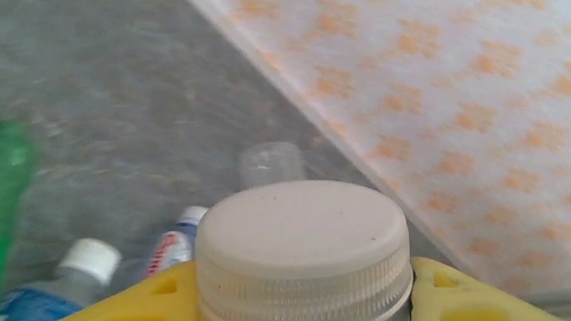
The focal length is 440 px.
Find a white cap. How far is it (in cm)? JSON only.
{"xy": [92, 257], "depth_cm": 27.7}
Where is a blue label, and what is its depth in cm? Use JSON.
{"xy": [27, 309], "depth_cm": 23.6}
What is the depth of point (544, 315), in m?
0.067
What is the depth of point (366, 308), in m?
0.067
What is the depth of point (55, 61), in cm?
34.8
